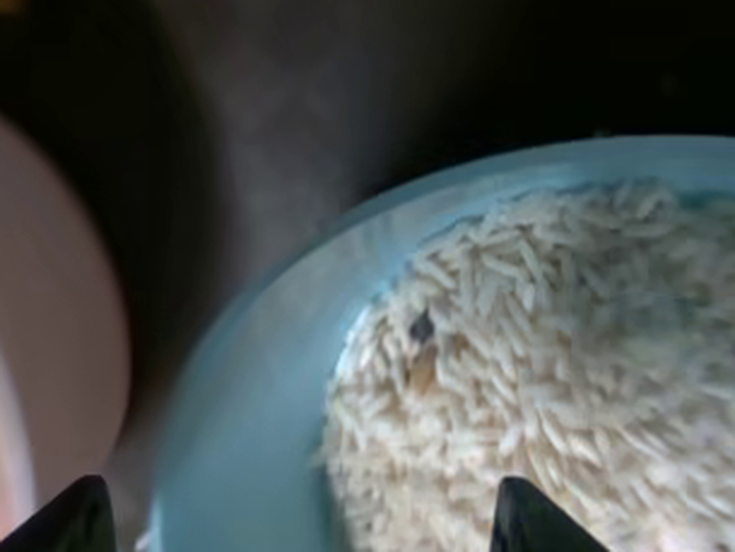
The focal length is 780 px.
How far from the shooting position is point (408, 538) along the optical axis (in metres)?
0.130

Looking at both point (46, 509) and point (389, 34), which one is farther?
point (389, 34)

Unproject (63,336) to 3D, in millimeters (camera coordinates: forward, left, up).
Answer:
(121, 49, -10)

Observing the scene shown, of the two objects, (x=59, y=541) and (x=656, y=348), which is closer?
(x=59, y=541)

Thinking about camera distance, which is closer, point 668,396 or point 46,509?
point 46,509

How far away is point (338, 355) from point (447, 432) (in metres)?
0.021

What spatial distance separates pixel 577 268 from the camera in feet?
0.379

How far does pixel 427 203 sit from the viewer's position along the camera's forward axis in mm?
117

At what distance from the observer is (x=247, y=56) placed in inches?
5.00

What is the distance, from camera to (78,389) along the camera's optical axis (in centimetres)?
12.5

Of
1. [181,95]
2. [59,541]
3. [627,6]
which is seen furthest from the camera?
[181,95]

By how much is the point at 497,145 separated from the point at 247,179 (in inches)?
1.70

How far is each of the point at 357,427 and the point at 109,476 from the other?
0.072m

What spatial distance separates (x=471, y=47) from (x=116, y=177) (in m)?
0.069

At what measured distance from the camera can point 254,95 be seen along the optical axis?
12.9 cm

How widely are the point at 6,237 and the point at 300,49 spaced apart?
2.14 inches

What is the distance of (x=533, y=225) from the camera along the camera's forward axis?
4.58 inches

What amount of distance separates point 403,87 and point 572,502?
67 millimetres

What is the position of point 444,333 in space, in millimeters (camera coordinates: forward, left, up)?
(121, -11, -9)

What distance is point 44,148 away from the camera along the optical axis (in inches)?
5.69

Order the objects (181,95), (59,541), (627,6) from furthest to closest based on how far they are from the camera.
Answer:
(181,95) → (627,6) → (59,541)

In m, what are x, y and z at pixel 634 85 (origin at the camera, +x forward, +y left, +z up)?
(0.112, -0.037, 0.027)

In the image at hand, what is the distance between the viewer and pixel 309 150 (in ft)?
0.426
